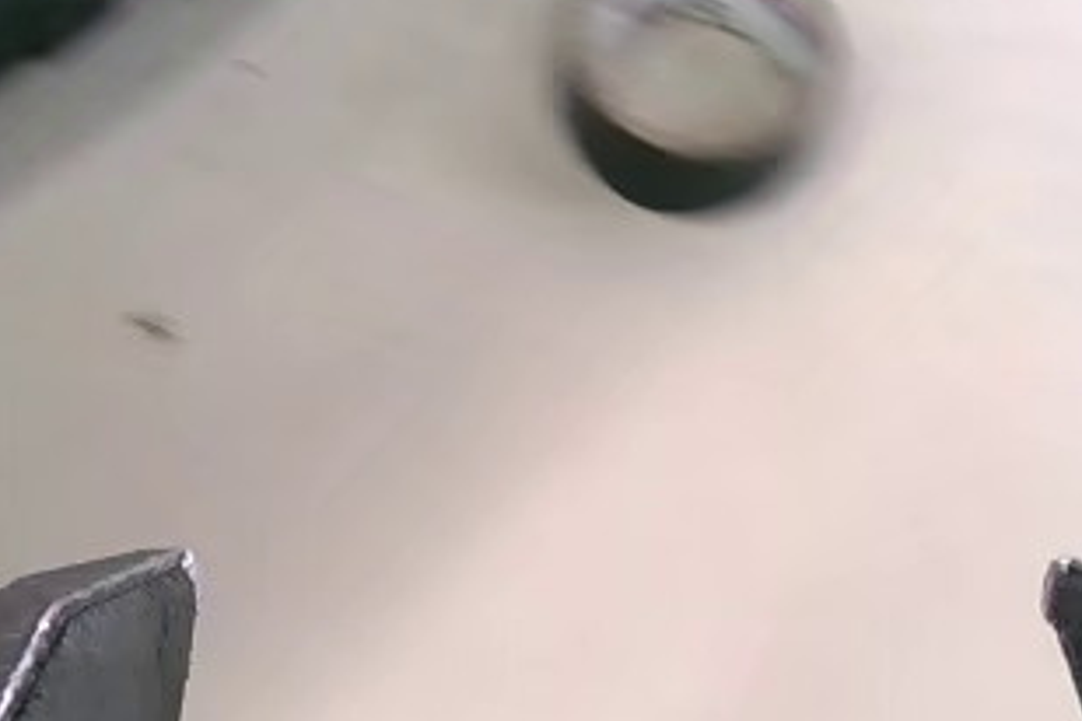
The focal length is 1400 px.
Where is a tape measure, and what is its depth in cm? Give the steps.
Pixel: (698, 47)
Opposite edges: (558, 73), (835, 73)
Size in pixels = 835 - 558 = 277 px
Actual size ≈ 5.0 cm
Distance = focal length × actual size / size in pixels = 1400 × 5.0 / 277 = 25.3 cm
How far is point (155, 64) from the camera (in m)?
0.247
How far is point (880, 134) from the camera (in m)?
0.251
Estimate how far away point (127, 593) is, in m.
0.088
